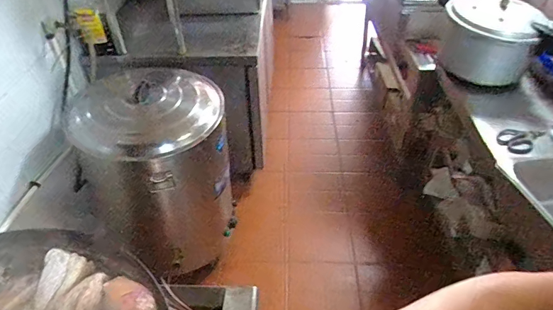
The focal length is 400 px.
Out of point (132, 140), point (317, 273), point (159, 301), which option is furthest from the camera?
point (317, 273)

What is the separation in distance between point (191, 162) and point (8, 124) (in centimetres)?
65.7

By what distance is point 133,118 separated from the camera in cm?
133.2

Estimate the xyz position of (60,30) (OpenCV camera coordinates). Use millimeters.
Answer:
(-860, -496, 1593)

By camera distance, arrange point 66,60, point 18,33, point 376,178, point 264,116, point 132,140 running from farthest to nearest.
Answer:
point 264,116 > point 376,178 > point 66,60 > point 18,33 > point 132,140

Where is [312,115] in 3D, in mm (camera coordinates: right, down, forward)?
(234, -257, 2610)

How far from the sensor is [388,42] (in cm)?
253.5

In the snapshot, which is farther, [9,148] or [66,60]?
[66,60]

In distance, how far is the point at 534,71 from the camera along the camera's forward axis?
1.517m

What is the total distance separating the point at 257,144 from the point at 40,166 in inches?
37.78

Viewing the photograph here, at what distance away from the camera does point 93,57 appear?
1644 mm

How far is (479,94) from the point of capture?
1.536m

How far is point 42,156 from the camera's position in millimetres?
1400

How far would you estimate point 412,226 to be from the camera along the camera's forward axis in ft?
5.562

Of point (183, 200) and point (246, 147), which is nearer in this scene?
point (183, 200)

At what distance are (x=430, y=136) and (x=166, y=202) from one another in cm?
111.3

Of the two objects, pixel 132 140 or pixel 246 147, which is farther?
pixel 246 147

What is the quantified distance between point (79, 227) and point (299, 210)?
1.043 meters

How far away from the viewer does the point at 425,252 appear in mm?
1711

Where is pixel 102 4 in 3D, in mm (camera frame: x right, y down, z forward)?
(-740, -640, 1699)

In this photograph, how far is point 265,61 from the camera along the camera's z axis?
262.2cm

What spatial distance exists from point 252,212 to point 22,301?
4.268 ft

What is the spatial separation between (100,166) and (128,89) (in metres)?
0.436
